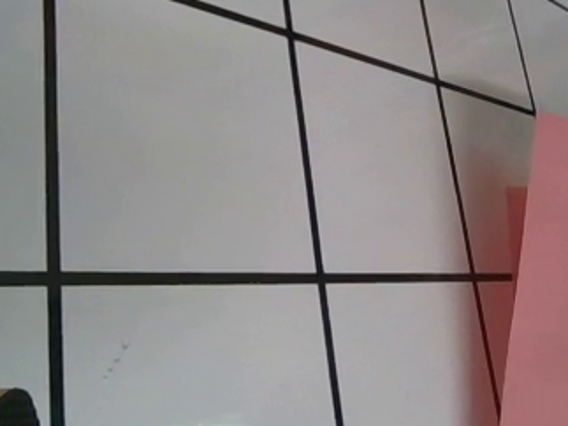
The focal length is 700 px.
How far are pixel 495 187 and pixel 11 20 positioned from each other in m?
0.247

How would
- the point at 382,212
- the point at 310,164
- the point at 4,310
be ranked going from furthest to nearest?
the point at 382,212, the point at 310,164, the point at 4,310

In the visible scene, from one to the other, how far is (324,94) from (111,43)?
9.5 cm

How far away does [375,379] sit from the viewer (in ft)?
0.865

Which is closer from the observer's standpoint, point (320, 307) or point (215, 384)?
point (215, 384)

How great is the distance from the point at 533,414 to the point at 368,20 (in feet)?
0.615

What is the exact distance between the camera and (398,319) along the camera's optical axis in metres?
0.281

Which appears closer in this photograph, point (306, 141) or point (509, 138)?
point (306, 141)

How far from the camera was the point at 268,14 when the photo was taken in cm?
27.6

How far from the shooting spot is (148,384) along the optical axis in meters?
0.204

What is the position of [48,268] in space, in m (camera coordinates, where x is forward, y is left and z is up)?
(0.194, 0.063, -0.015)

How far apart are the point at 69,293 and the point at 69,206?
0.024 m

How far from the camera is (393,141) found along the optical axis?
0.309 m

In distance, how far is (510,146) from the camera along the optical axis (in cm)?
38.1

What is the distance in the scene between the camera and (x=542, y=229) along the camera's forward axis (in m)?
0.295

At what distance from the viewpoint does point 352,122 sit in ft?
0.963

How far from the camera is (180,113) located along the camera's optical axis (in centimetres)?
23.5

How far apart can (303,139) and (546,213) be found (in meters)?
0.114

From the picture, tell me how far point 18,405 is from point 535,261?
0.799 feet

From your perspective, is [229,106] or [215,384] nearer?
[215,384]

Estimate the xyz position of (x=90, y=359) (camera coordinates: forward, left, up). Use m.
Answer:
(0.195, 0.052, -0.039)

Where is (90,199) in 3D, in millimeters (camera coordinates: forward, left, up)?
(207, 55, 4)

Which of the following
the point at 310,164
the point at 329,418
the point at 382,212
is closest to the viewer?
the point at 329,418
